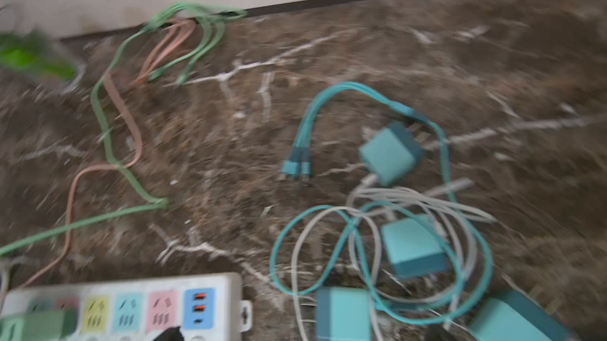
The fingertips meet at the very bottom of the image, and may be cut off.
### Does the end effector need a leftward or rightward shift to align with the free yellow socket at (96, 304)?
left

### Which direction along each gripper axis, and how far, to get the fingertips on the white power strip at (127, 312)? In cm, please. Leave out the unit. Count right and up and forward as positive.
[-18.1, -12.0, 11.2]

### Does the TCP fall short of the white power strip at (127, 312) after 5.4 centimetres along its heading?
yes

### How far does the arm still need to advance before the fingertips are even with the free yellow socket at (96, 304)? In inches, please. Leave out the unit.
4.9

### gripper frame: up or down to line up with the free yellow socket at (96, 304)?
down

